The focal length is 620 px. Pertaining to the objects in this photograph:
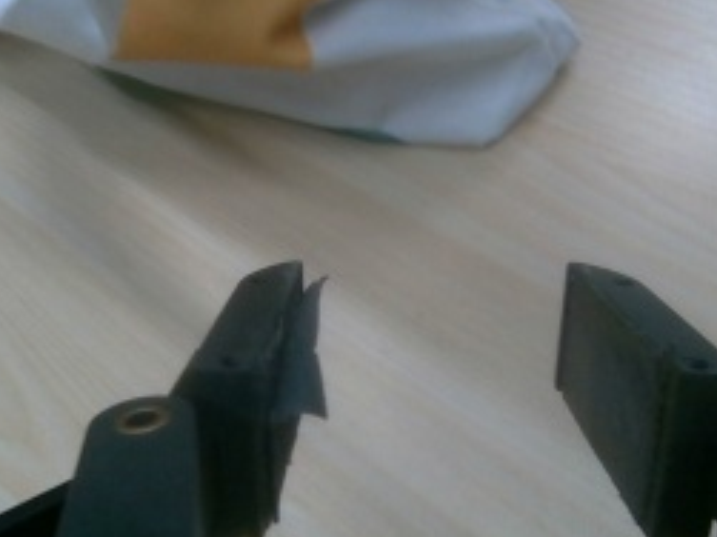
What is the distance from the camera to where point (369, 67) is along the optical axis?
0.655 feet

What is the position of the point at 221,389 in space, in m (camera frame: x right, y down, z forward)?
(-0.015, 0.013, 0.069)

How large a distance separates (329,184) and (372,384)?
0.267 ft

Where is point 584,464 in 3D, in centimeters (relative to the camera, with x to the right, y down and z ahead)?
(5.9, 5.1, 16.0)

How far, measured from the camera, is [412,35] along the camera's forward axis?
0.635 ft

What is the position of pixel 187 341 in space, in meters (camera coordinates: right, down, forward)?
(-0.052, 0.022, 0.191)

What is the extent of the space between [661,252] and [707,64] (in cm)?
10.9

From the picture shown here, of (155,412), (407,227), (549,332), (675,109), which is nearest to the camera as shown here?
(155,412)

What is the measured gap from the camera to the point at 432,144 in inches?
9.26

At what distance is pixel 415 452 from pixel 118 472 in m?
0.12

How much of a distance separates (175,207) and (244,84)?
0.05 metres

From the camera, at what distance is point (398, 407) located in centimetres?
17.3

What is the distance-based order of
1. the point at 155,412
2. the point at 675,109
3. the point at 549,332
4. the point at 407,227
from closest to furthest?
the point at 155,412 < the point at 549,332 < the point at 407,227 < the point at 675,109

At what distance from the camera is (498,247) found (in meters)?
0.20

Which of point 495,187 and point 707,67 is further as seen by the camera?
point 707,67

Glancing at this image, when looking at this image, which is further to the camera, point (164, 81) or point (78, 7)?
point (164, 81)

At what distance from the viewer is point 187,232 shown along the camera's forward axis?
217 millimetres

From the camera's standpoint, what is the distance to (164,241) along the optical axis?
0.707 ft

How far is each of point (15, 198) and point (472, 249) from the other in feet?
0.55

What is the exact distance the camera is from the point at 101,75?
0.901 feet

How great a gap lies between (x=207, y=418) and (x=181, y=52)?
0.15 metres

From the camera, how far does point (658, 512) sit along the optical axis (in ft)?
0.24

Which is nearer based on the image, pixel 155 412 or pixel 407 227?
pixel 155 412
